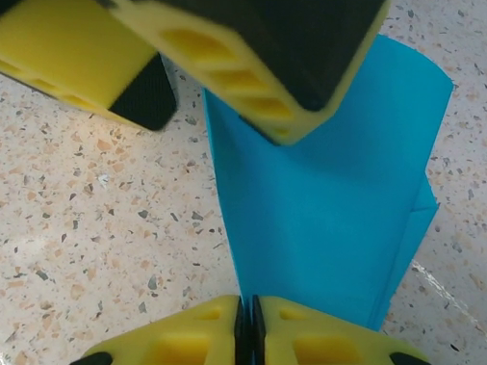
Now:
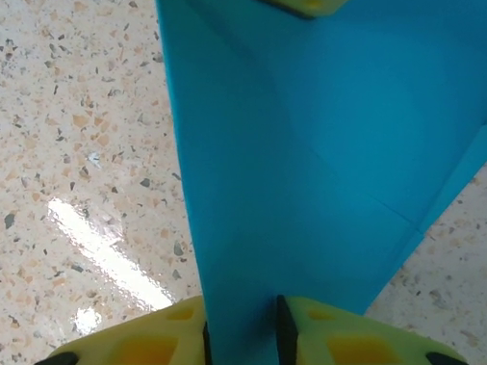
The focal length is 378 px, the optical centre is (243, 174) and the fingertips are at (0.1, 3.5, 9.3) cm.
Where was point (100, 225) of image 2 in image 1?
[84, 240]
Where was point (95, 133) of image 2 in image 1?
[113, 159]
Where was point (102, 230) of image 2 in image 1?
[84, 245]
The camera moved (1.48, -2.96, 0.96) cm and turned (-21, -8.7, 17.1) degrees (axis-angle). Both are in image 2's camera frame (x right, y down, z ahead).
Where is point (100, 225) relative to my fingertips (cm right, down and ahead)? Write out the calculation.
In image 1: (84, 240)
Lens distortion: small
Without the rotation = (84, 240) rotated by (21, 8.7, -17.1) degrees = (154, 135)
Parallax in y = 135 - 225 = -90 px
Pixels from centre = 135 - 174 = -39 px
Depth = (focal length * move down - pixels from centre * move ahead) / parallax = (378 * (-2.96) - (-39) * 0.96) / (-90) = (-1118.88 - (-37.44)) / (-90) = -1081.44 / (-90) = 12.0 cm
Right of the camera = (x - centre x) * depth / focal length = (100 - 243) * 12.0 / 378 = -4.5 cm
Down from the camera = (y - centre y) * depth / focal length = (225 - 174) * 12.0 / 378 = 1.6 cm
From the fingertips = (right, down, depth) - fingertips = (-4.5, 1.6, 12.0) - (0.1, 3.5, 9.3) = (-4.6, -1.9, 2.7) cm
Between the fingers? no
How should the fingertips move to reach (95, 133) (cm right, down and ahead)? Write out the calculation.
In image 1: (113, 159)
Lens distortion: small
Without the rotation = (113, 159) rotated by (21, 8.7, -17.1) degrees = (148, 50)
Parallax in y = 50 - 133 = -83 px
Pixels from centre = 50 - 174 = -124 px
Depth = (focal length * move down - pixels from centre * move ahead) / parallax = (378 * (-2.96) - (-124) * 0.96) / (-83) = (-1118.88 - (-119.04)) / (-83) = -999.84 / (-83) = 12.0 cm
Right of the camera = (x - centre x) * depth / focal length = (95 - 243) * 12.0 / 378 = -4.7 cm
Down from the camera = (y - centre y) * depth / focal length = (133 - 174) * 12.0 / 378 = -1.3 cm
From the fingertips = (right, down, depth) - fingertips = (-4.7, -1.3, 12.0) - (0.1, 3.5, 9.3) = (-4.8, -4.8, 2.7) cm
Between the fingers? no
